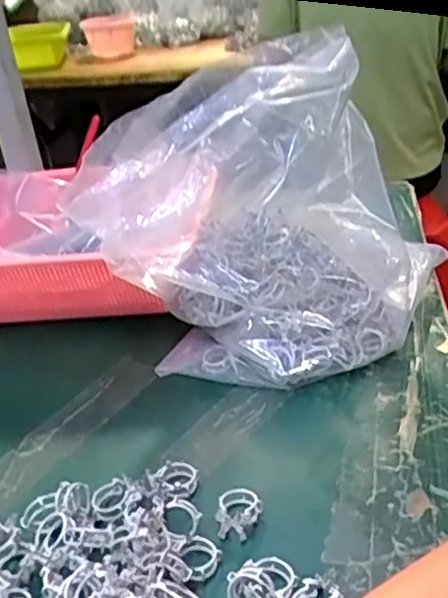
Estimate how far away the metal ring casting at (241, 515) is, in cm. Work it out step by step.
Edges: (240, 487), (240, 542)
Actual size: about 3.3 cm
Size in pixels = 542 - 487 = 55 px
Focal length: about 660 px
Distance from the camera = focal length * actual size / size in pixels = 660 * 3.3 / 55 = 39.6 cm
